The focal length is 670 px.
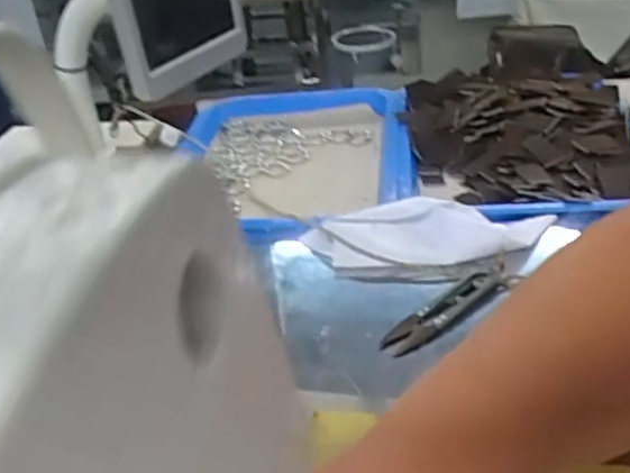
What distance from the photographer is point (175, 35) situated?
1038mm

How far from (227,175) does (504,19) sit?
1850 millimetres

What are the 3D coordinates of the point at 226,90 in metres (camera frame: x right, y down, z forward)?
(-0.383, -0.630, 2.892)

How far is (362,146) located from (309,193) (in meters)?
0.092

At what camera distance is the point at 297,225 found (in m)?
0.541

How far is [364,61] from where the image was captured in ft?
8.962

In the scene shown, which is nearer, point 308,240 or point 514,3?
point 308,240

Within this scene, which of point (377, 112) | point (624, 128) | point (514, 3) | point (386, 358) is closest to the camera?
point (386, 358)

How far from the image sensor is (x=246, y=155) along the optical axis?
2.325 ft

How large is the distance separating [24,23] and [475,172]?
2445mm

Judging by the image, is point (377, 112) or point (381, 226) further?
point (377, 112)

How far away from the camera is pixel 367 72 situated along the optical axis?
278.0 cm

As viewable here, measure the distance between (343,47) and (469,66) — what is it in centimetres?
50.9

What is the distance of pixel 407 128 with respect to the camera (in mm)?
671

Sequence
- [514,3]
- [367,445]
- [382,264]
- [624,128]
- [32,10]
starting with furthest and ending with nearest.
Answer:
[32,10], [514,3], [624,128], [382,264], [367,445]

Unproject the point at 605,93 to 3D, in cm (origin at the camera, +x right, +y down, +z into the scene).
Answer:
(29.5, -14.5, 68.1)

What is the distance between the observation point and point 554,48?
82.9 cm

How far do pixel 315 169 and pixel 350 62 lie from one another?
216.9cm

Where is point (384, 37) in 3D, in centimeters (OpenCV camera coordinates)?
(28.1, -80.1, 270.3)

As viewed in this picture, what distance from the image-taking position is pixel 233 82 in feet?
9.519

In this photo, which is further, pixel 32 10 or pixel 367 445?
pixel 32 10

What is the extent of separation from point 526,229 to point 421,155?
173mm

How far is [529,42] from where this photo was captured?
2.780ft
